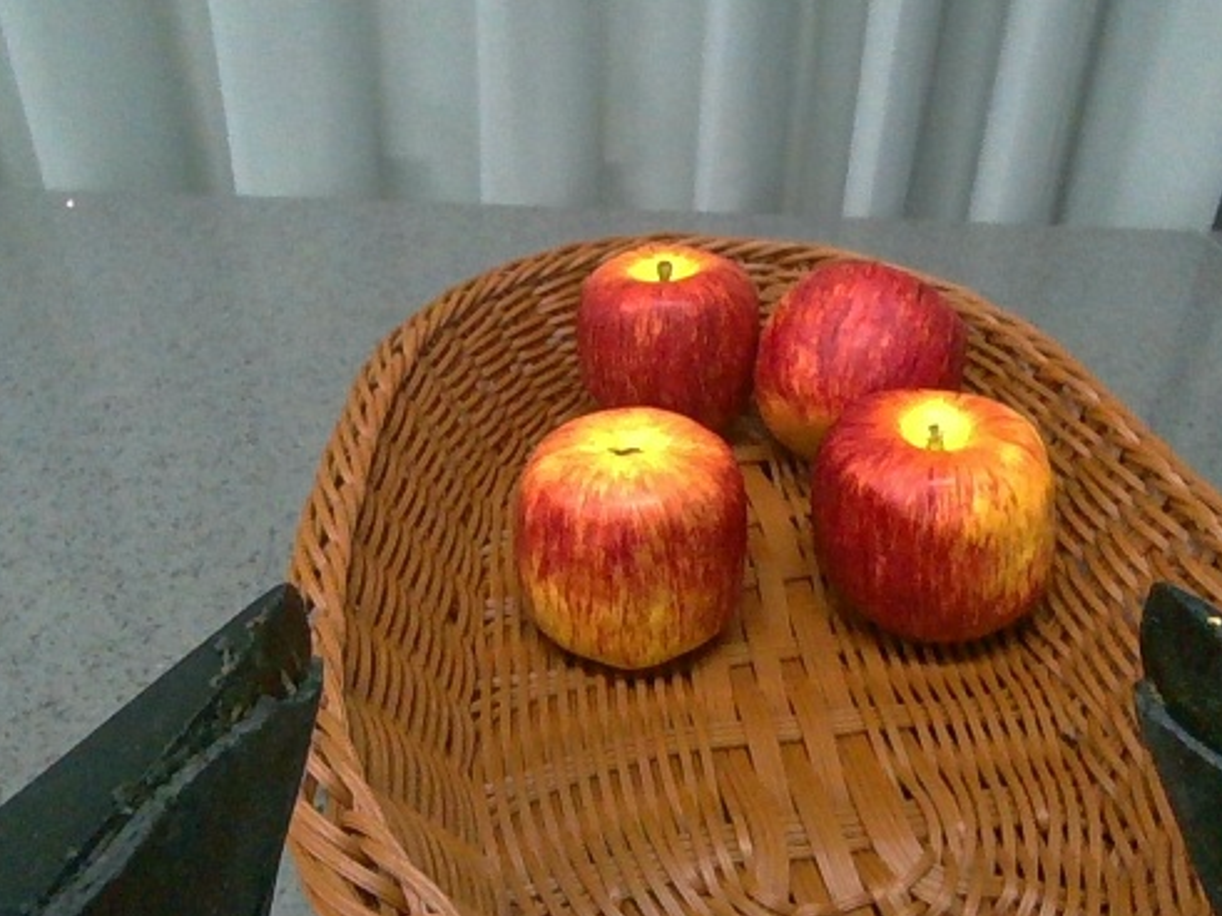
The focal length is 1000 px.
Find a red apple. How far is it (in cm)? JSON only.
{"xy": [665, 314], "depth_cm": 33.7}
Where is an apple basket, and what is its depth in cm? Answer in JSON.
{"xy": [822, 792], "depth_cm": 24.7}
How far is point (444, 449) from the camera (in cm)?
33.7
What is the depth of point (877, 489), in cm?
26.6
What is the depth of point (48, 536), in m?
0.347
